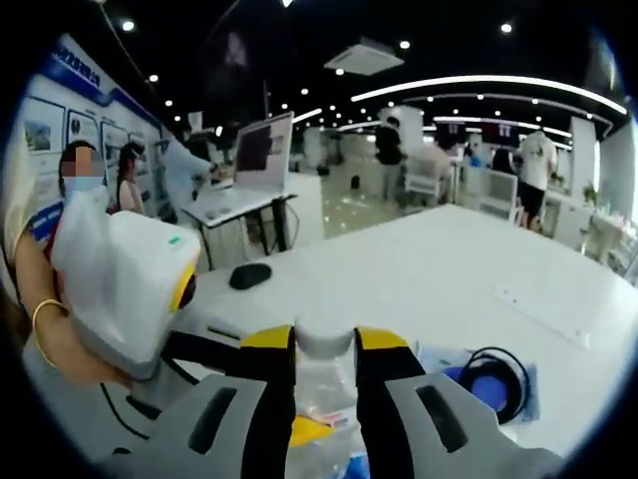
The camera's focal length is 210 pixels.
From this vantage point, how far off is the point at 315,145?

4.38 meters

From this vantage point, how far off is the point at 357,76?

3.06 meters

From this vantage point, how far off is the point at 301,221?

2.02 meters

